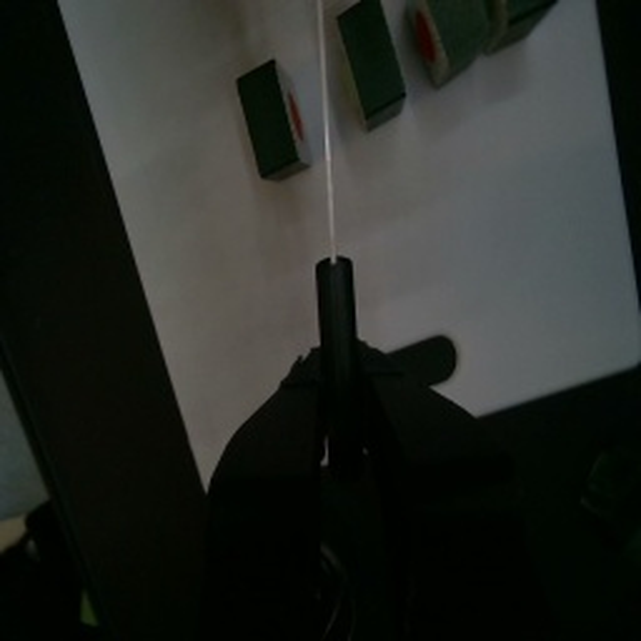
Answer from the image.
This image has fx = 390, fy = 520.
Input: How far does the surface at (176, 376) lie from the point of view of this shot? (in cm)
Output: 25.2 cm
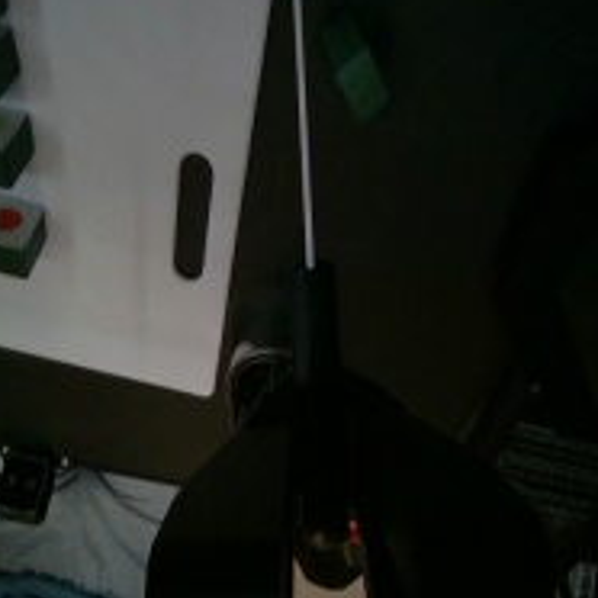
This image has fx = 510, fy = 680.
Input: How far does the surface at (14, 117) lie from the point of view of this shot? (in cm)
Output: 31.0 cm
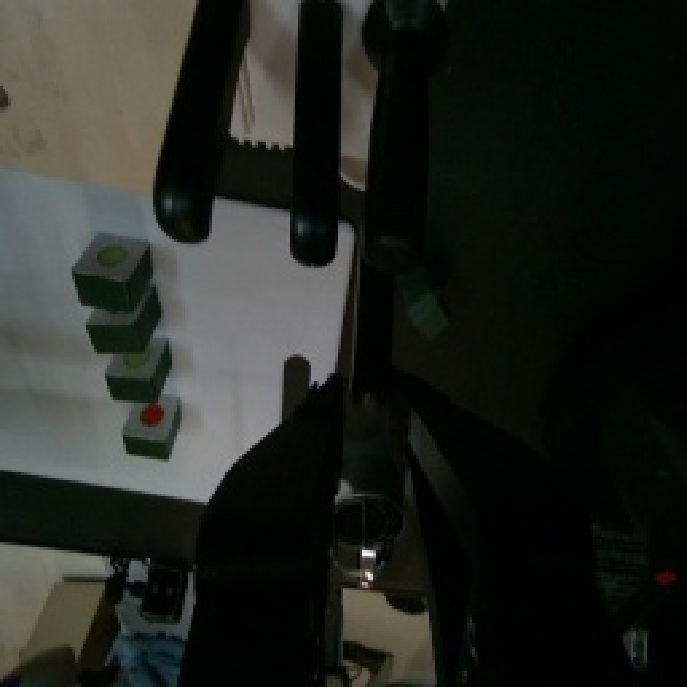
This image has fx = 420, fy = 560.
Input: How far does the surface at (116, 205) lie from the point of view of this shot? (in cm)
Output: 28.1 cm
